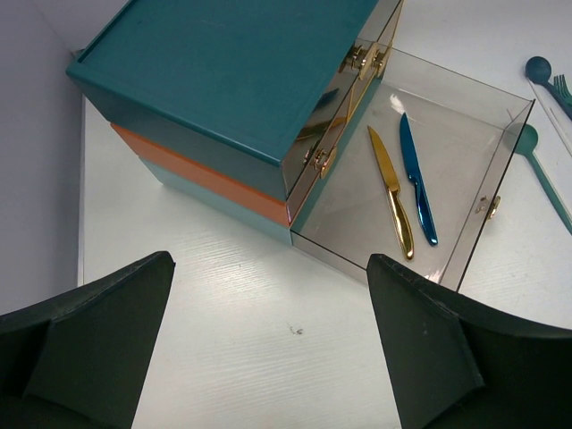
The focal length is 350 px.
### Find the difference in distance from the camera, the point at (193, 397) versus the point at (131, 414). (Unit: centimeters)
~31.6 centimeters

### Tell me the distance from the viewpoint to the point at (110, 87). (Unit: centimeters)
~30.4 centimeters

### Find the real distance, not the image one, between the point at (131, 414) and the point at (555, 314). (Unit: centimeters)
~50.6 centimeters

